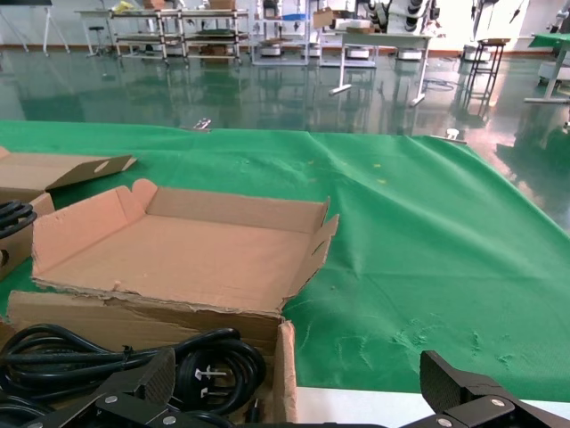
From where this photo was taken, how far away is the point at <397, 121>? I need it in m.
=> 2.86 m.
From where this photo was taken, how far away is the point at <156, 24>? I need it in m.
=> 5.04 m.
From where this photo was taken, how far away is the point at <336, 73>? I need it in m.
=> 4.15 m.
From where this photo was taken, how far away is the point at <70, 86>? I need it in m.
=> 3.84 m.
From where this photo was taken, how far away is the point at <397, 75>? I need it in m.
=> 4.05 m.
